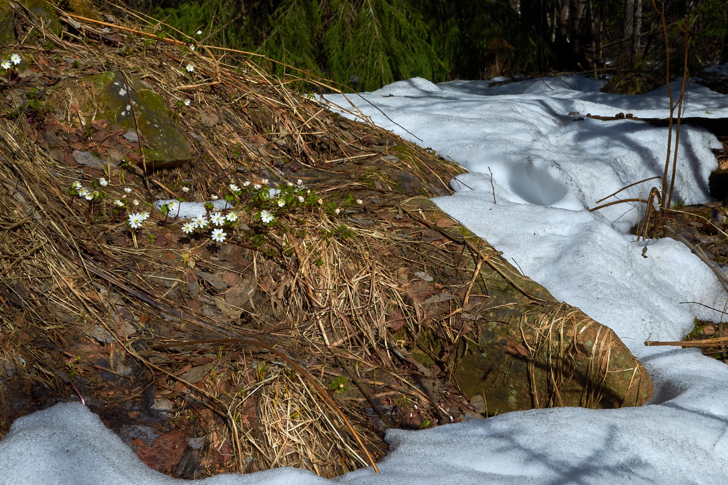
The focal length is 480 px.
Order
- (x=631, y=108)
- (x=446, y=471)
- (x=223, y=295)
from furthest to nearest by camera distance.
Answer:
(x=631, y=108), (x=223, y=295), (x=446, y=471)

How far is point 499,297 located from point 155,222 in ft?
5.44

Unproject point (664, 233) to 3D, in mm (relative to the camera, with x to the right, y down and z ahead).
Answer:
(1947, -61, 3094)

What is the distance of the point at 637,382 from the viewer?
2029 mm

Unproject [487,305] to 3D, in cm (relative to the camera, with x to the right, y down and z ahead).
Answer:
(58, 30, 224)

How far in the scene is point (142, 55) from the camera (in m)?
2.95

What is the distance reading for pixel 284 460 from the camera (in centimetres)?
165

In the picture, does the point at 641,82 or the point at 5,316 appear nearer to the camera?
the point at 5,316

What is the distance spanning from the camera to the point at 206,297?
2072mm

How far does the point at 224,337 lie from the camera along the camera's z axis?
191cm

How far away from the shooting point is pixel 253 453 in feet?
5.42

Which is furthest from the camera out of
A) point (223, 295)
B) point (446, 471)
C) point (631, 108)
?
point (631, 108)

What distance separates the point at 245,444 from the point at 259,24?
4483 mm

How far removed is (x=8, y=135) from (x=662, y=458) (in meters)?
2.93

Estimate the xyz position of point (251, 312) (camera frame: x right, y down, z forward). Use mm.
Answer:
(-494, 308, 2102)

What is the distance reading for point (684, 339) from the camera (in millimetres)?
2500

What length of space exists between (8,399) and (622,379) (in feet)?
7.54

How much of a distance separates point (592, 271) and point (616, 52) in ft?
31.9

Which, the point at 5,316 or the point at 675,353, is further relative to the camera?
the point at 675,353

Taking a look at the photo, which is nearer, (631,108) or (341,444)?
(341,444)

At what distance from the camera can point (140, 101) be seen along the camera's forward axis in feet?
8.34

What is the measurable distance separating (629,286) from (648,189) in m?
1.57

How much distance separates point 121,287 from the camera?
1.92 meters
